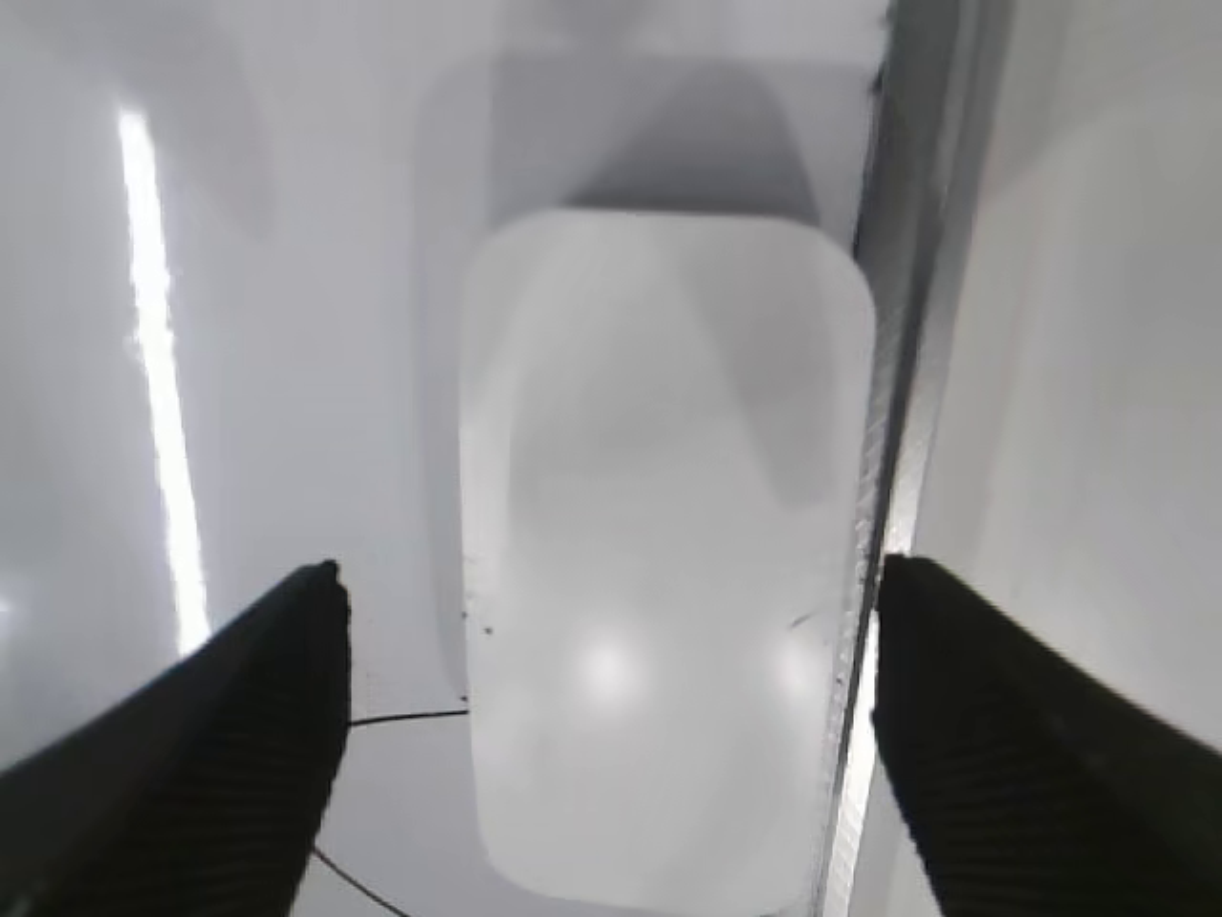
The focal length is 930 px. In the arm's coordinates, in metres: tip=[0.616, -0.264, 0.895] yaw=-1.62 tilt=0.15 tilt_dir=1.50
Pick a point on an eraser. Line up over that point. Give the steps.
Eraser: at (659, 554)
Going straight down, the gripper lands at: (637, 477)
Gap right in the picture ≈ 0.004 m
Gap up in the picture ≈ -0.015 m
Picture right, in the arm's axes = (cos(yaw), sin(yaw)) = (cos(-1.62), sin(-1.62)) = (-0.049, -0.999)
Picture up, in the arm's axes = (-sin(yaw), cos(yaw)) = (0.999, -0.049)
Move = gap right × picture right + gap up × picture up = 0.004 × (-0.049, -0.999) + (-0.015) × (0.999, -0.049) = (-0.015, -0.003) m
Goal = tip + move = (0.616, -0.264) + (-0.015, -0.003) = (0.601, -0.267) m
Distance to move = √((-0.015)² + (-0.003)²) = 0.015 m
Lined up before the move (within 0.02 m)? 0.015 < 0.02, so yes
